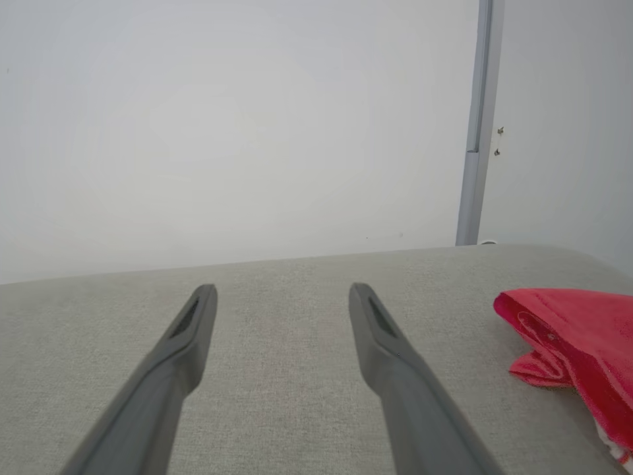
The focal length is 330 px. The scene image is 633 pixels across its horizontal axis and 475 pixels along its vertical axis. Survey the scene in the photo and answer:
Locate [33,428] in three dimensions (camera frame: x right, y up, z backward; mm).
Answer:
(-229, -157, -232)

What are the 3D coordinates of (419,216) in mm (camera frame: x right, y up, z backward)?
(196, 40, -654)

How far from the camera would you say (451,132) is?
59.3cm

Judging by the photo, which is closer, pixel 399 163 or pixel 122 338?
pixel 122 338

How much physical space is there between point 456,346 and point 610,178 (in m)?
0.622

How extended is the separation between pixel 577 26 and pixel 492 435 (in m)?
0.659

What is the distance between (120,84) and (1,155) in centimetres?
28.7

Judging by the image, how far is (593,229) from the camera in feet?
2.372

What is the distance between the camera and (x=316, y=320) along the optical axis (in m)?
0.329

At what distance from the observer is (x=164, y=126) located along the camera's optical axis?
0.550 meters

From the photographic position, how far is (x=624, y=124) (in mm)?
632

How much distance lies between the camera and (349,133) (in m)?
0.583

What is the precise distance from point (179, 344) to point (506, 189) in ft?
2.399

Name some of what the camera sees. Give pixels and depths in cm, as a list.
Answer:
- red garment (612, 349): 22.1 cm

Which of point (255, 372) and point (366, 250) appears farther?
point (366, 250)

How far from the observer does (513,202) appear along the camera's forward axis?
2.261 ft

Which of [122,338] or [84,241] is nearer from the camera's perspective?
[122,338]

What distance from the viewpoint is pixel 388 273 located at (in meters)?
0.406
